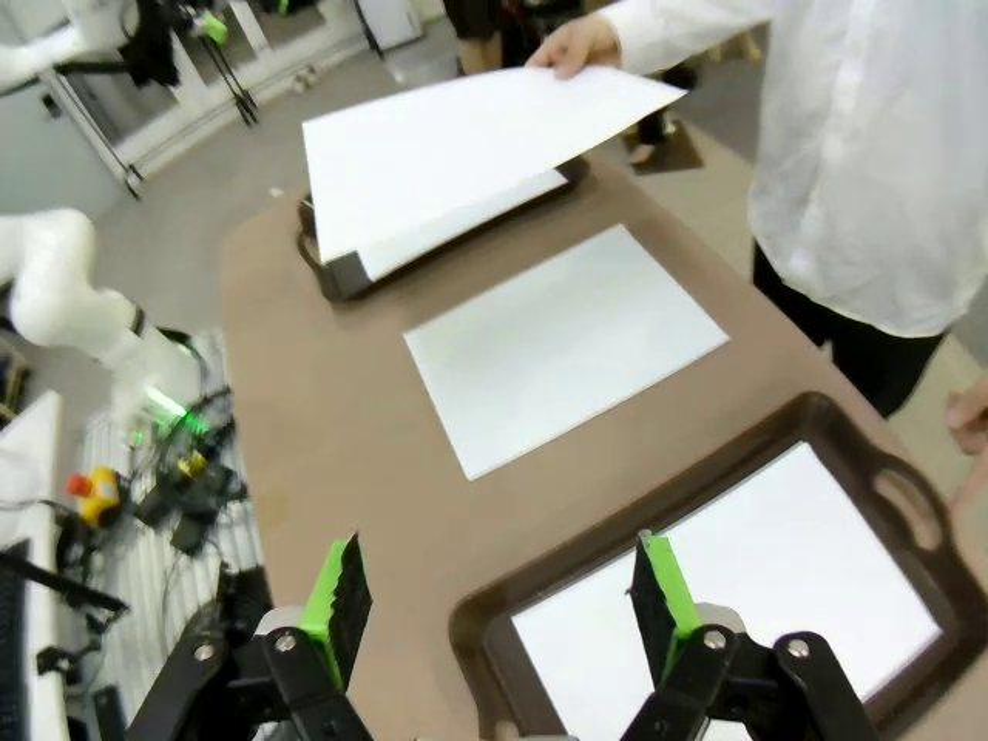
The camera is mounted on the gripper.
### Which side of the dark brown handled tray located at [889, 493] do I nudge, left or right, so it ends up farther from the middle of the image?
left

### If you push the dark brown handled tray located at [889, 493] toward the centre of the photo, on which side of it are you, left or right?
right

